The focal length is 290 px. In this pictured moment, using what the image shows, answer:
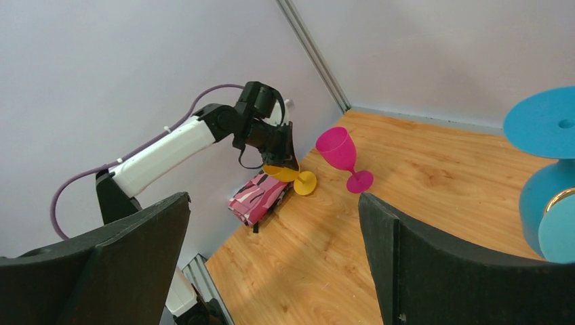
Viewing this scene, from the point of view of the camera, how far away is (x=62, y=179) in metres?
0.71

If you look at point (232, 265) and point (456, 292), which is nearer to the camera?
point (456, 292)

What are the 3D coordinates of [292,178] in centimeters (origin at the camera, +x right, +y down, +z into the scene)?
(2.0, 4.6, 77.1)

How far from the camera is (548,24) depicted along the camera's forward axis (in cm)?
45.0

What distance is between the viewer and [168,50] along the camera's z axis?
0.75 meters

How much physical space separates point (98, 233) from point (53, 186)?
2.608ft

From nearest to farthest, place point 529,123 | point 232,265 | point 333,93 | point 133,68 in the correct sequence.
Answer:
1. point 529,123
2. point 133,68
3. point 232,265
4. point 333,93

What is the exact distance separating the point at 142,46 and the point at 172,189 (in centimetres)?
39.8

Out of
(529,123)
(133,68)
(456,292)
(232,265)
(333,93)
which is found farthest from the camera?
(333,93)

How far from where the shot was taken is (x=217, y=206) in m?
0.94

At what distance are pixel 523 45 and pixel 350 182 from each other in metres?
0.45

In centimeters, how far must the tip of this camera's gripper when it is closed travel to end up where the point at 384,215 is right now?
5.8

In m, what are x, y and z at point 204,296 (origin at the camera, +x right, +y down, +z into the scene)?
(-0.222, 0.374, 0.799)

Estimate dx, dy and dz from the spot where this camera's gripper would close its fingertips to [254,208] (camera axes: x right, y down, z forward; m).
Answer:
(-0.082, 0.119, 0.702)

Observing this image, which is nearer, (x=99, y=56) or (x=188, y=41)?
(x=99, y=56)

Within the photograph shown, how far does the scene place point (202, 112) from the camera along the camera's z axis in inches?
21.71

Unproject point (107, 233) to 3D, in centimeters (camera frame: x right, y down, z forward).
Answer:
(-5.5, 2.3, 9.0)

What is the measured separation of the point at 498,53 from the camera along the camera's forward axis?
536 mm

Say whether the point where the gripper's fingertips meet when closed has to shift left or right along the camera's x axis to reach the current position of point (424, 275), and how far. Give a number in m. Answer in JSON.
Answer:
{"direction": "right", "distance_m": 0.044}

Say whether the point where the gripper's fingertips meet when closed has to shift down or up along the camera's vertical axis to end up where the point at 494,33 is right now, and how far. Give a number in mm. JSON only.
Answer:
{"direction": "up", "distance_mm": 247}

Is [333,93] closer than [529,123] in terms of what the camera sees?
No

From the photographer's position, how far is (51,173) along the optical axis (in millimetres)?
694

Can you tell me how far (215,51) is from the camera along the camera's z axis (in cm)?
80.8

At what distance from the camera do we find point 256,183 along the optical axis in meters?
0.91

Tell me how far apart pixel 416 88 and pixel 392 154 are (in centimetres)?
18.3

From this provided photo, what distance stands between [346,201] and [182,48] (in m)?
0.59

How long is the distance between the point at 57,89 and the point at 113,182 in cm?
36.6
